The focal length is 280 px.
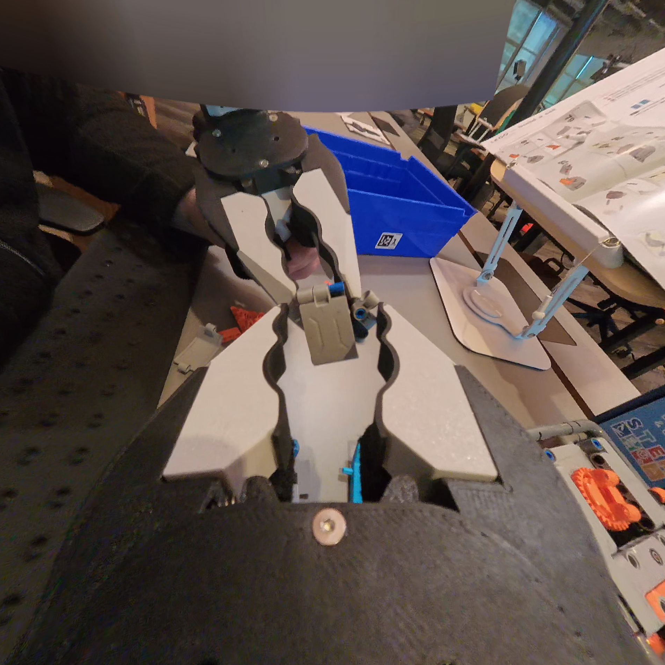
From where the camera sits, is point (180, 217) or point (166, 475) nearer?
point (166, 475)

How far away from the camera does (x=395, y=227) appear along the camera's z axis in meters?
0.425

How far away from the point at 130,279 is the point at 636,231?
1.559 feet

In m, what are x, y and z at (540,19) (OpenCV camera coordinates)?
(3.599, -5.428, 4.874)

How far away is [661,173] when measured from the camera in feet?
0.956

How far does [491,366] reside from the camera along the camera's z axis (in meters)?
0.378

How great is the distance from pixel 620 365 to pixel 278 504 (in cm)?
272.8

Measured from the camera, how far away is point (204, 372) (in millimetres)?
88

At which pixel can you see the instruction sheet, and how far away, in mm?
(595, 143), 356 mm

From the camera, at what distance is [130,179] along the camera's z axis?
11.08 inches

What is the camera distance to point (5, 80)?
22.9 centimetres

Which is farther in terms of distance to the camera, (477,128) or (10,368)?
(477,128)

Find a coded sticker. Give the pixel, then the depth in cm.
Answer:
[388, 240], 44.7 cm

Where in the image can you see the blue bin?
[414,201]

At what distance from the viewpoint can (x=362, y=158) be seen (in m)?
0.528

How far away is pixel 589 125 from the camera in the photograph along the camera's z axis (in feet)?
1.254

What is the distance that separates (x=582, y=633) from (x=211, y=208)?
21.1 cm

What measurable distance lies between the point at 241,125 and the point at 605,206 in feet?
1.177

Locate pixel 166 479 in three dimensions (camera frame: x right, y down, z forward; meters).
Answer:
(-0.036, 0.032, 0.060)
